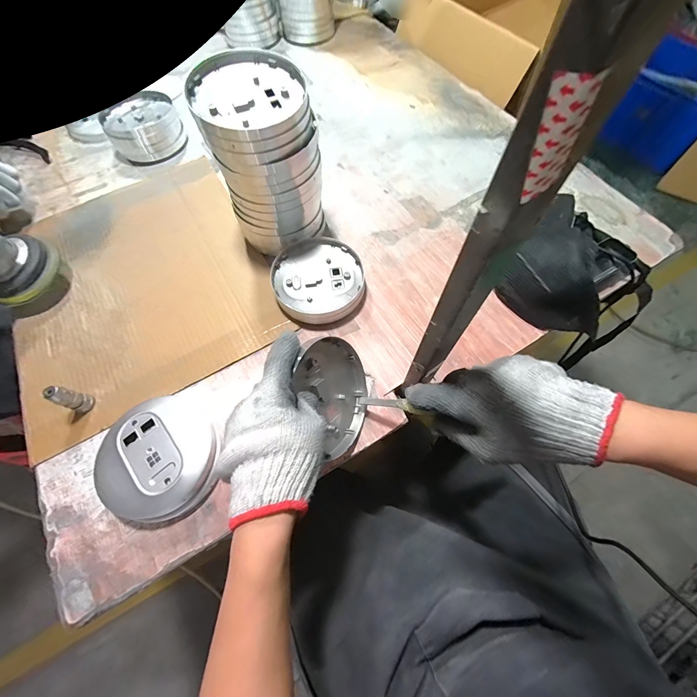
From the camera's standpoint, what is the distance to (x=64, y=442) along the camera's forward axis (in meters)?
0.391

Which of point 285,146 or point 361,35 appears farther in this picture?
point 361,35

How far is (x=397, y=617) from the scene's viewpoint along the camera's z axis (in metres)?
0.367

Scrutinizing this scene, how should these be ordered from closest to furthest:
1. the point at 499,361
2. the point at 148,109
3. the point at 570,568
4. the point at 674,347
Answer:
1. the point at 499,361
2. the point at 570,568
3. the point at 148,109
4. the point at 674,347

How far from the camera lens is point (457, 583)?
0.389 metres

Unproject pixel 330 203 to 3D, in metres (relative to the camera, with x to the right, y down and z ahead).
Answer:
(-0.032, -0.255, 0.558)

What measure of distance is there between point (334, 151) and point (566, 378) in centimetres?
57.5

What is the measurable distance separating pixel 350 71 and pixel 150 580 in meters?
1.000

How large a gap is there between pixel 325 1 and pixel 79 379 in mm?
964

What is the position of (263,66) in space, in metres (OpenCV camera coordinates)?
(-0.104, -0.346, 0.389)

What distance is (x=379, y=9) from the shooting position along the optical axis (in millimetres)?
901

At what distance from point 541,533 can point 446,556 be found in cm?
13.7

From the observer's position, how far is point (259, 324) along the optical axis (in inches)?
18.40

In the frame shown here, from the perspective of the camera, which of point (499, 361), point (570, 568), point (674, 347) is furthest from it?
point (674, 347)

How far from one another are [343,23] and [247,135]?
72.3 centimetres

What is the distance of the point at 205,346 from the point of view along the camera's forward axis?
454mm

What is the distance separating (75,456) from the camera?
39.4cm

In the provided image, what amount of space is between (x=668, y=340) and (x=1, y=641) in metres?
2.173

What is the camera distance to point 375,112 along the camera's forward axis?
2.217 ft

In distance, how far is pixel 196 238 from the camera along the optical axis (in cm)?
53.7

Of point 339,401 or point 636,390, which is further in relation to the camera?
point 636,390

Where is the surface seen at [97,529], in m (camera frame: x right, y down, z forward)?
(-0.284, 0.205, 0.360)

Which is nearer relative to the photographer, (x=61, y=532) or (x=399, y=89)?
(x=61, y=532)
